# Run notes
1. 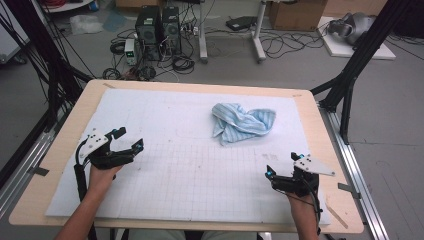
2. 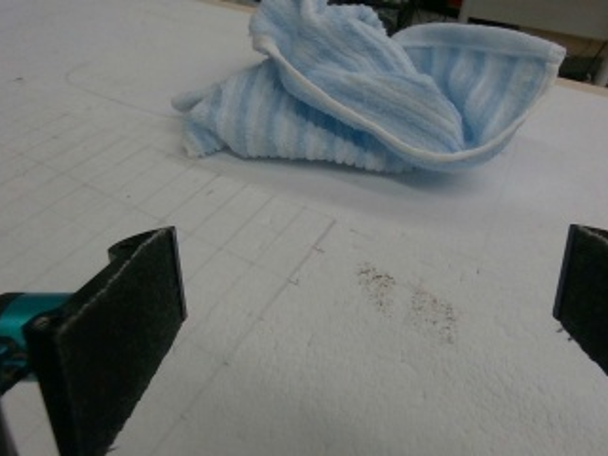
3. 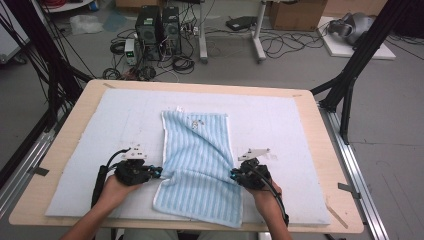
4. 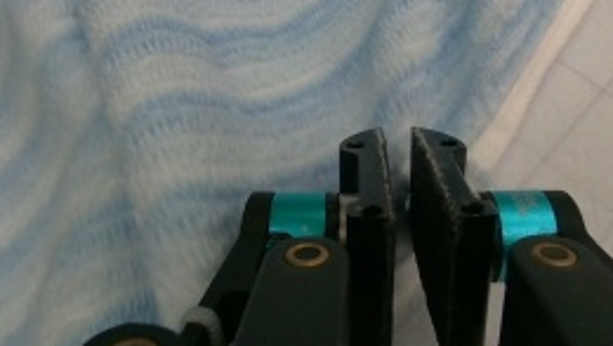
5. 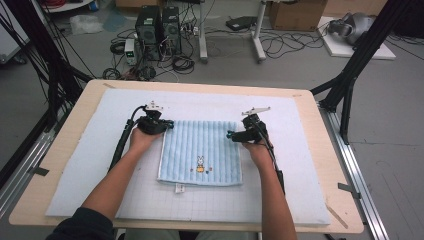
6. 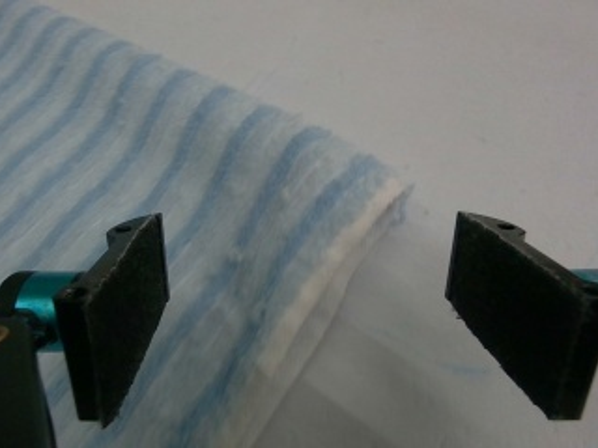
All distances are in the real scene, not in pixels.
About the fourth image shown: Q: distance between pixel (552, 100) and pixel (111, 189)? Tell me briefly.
Best guess: 4.0 inches.
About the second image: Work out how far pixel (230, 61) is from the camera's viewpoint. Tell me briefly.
The camera is 14.6 inches from pixel (230, 61).
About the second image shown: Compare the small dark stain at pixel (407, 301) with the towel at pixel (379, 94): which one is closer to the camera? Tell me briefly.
I'd say the small dark stain.
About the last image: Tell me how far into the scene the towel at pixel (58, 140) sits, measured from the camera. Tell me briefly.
6.1 inches, roughly.
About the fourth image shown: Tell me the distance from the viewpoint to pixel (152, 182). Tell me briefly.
Roughly 4.0 inches from the viewpoint.
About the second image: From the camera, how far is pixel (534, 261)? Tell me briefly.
Approximately 7.9 inches.
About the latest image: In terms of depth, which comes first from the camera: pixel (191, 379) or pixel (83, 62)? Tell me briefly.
Pixel (191, 379) is in front.
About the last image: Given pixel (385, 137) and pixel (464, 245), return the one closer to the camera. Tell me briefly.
It's pixel (464, 245).
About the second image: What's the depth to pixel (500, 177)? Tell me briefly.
Maybe 9.9 inches.
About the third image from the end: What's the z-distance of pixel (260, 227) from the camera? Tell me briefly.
The camera is 3.2 inches from pixel (260, 227).
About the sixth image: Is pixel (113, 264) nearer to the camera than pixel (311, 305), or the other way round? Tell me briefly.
Pixel (113, 264) is the nearer one.
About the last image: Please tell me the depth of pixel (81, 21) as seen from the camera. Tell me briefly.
7.1 inches.
